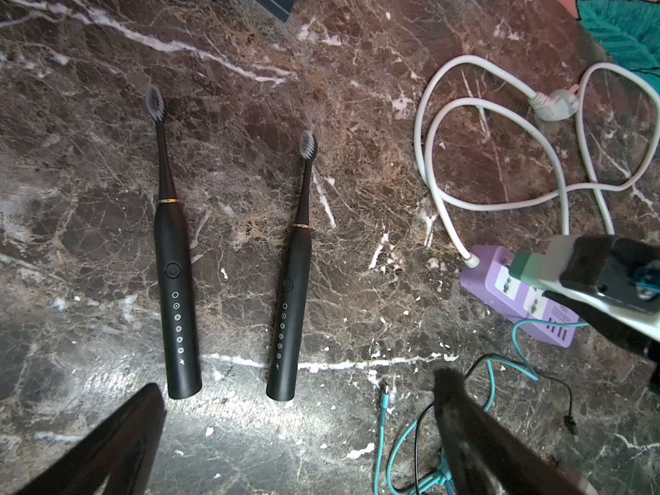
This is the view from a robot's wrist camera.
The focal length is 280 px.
Point (x=278, y=132) or point (x=164, y=276): which one is farther away from the camera?
A) point (x=164, y=276)
B) point (x=278, y=132)
B) point (x=278, y=132)

Distance of point (x=253, y=468) from the lens?
A) 239 mm
B) 130 mm
A) 239 mm

depth of point (x=281, y=431) relative to point (x=451, y=430), how much more
A) 310 mm
B) 156 mm
C) 615 mm
B) 156 mm

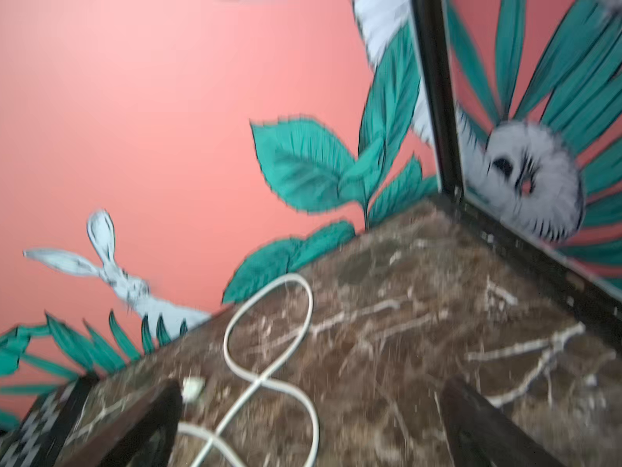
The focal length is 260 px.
Point (x=276, y=101) or point (x=115, y=427): which one is farther away from the camera?
A) point (x=115, y=427)
B) point (x=276, y=101)
B) point (x=276, y=101)

Distance of point (x=229, y=248) from the lens?
A) 537 mm
B) 318 mm
C) 906 mm
D) 188 mm
A) 537 mm

